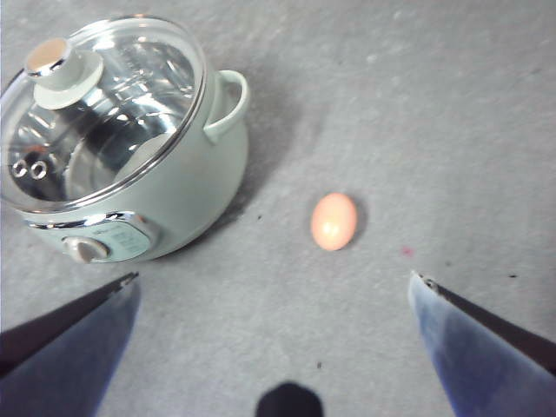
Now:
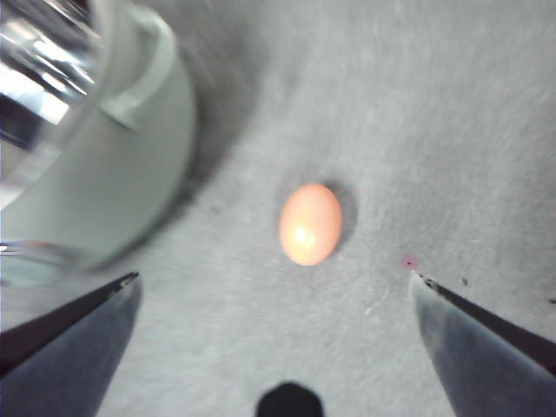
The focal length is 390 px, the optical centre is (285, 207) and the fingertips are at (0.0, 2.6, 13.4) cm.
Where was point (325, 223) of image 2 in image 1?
[345, 218]
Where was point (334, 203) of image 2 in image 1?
[351, 208]
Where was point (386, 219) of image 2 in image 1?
[389, 222]
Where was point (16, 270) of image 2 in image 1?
[121, 237]
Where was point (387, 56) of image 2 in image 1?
[387, 112]
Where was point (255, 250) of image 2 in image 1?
[290, 244]
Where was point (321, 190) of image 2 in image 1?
[342, 198]
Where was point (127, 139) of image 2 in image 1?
[210, 152]
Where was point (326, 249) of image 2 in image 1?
[346, 238]
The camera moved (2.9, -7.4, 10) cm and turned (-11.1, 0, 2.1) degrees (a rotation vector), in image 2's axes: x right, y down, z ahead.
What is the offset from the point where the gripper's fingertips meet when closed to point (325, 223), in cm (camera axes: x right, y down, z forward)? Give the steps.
Same point in image 1: (345, 218)
Lens distortion: small
With the camera's turn undone = (345, 218) rotated by (11.1, 0, -2.1) degrees = (345, 140)
Shift in y = 140 - 223 = -83 px
Pixels from centre = 140 - 207 = -67 px
Depth = (focal length * move down - pixels from centre * move ahead) / shift = (390 * (-7.4) - (-67) * 10) / (-83) = (-2886 - (-670)) / (-83) = -2216 / (-83) = 26.7 cm
Right of the camera = (x - centre x) * depth / focal length = (325 - 285) * 26.7 / 390 = 2.7 cm
Down from the camera = (y - centre y) * depth / focal length = (223 - 207) * 26.7 / 390 = 1.1 cm
From the fingertips = (right, down, depth) - fingertips = (2.7, 1.1, 26.7) - (0.0, 2.6, 13.4) = (2.7, -1.5, 13.3) cm
Between the fingers? no
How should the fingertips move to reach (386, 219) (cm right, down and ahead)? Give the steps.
Same point in image 1: (389, 222)
Lens distortion: small
With the camera's turn undone = (389, 222) rotated by (11.1, 0, -2.1) degrees = (389, 142)
Shift in y = 142 - 219 = -77 px
Pixels from centre = 142 - 207 = -65 px
Depth = (focal length * move down - pixels from centre * move ahead) / shift = (390 * (-7.4) - (-65) * 10) / (-77) = (-2886 - (-650)) / (-77) = -2236 / (-77) = 29.0 cm
Right of the camera = (x - centre x) * depth / focal length = (386 - 285) * 29.0 / 390 = 7.5 cm
Down from the camera = (y - centre y) * depth / focal length = (219 - 207) * 29.0 / 390 = 0.9 cm
From the fingertips = (right, down, depth) - fingertips = (7.5, 0.9, 29.0) - (0.0, 2.6, 13.4) = (7.5, -1.7, 15.6) cm
Between the fingers? no
